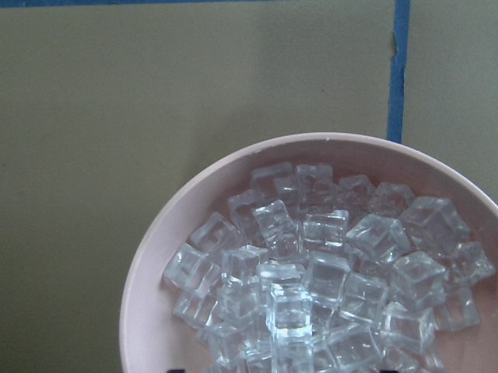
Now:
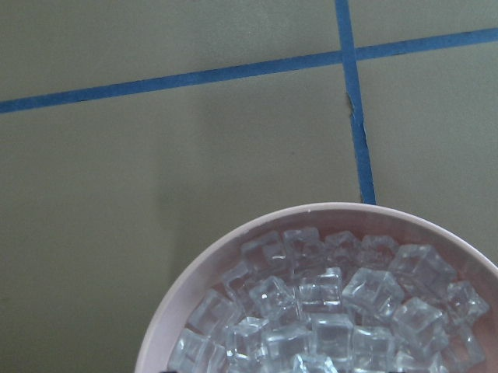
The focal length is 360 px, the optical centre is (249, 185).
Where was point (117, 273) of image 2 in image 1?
[128, 185]
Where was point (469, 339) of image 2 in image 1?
[467, 303]
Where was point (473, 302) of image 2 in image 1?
[479, 264]
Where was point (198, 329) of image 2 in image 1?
[197, 246]
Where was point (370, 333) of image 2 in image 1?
[366, 280]
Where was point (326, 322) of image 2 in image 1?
[324, 261]
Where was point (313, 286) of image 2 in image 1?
[318, 224]
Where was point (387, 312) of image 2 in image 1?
[389, 260]
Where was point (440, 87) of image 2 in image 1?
[497, 40]
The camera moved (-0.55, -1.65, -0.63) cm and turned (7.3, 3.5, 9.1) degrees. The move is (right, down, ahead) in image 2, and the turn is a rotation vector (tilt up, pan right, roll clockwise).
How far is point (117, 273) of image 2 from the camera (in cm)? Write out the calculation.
Match in image 1: (128, 185)
Lens distortion: small
Without the rotation = (128, 185) rotated by (-7.3, -3.5, -9.1) degrees = (107, 253)
Shift in y = 253 − 273 = -20 px
Pixels from centre = 253 − 185 = 68 px
Depth = (focal length × move down − pixels from centre × move ahead) / shift = (360 × (-1.65) − 68 × (-0.63)) / (-20) = (-594 − (-42.84)) / (-20) = -551.16 / (-20) = 27.6 cm
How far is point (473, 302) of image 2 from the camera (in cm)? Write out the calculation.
Match in image 1: (479, 264)
Lens distortion: small
Without the rotation = (479, 264) rotated by (-7.3, -3.5, -9.1) degrees = (468, 274)
Shift in y = 274 − 302 = -28 px
Pixels from centre = 274 − 185 = 89 px
Depth = (focal length × move down − pixels from centre × move ahead) / shift = (360 × (-1.65) − 89 × (-0.63)) / (-28) = (-594 − (-56.07)) / (-28) = -537.93 / (-28) = 19.2 cm
